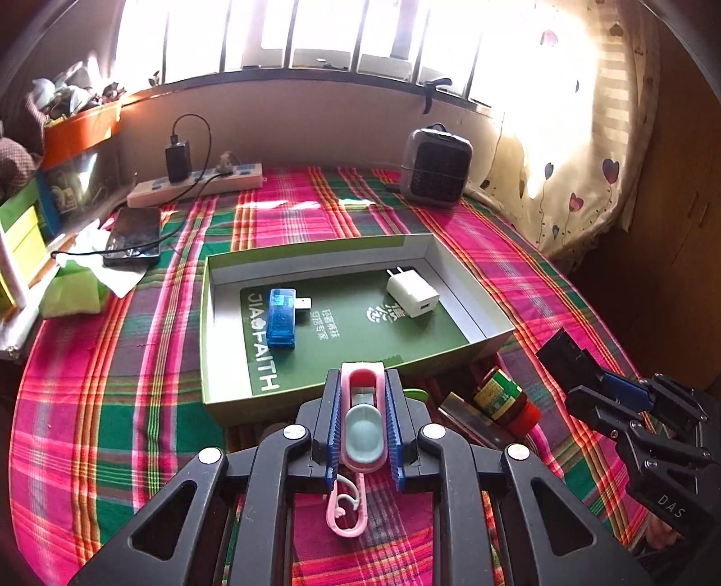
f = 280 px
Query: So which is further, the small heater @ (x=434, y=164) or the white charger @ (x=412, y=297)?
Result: the small heater
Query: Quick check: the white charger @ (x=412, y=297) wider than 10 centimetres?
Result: no
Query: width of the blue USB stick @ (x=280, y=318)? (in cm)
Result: 2.2 centimetres
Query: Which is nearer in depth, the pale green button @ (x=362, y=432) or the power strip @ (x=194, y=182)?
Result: the pale green button
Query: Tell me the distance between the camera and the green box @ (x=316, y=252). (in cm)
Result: 26.2 centimetres
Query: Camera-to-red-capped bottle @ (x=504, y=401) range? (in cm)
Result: 16.9 centimetres
